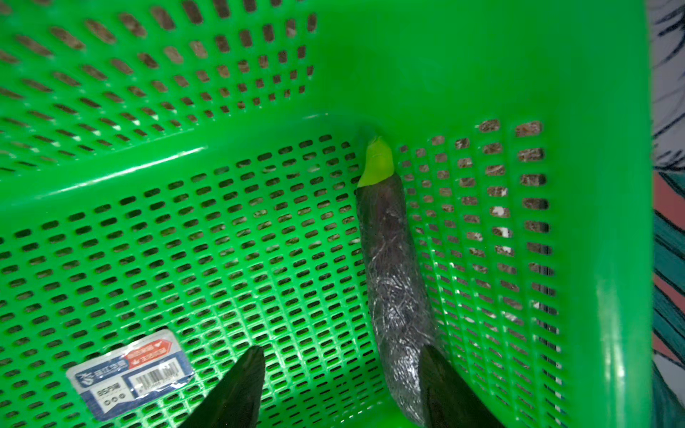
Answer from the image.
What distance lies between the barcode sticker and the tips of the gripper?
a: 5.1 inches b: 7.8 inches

a: 5.1 inches

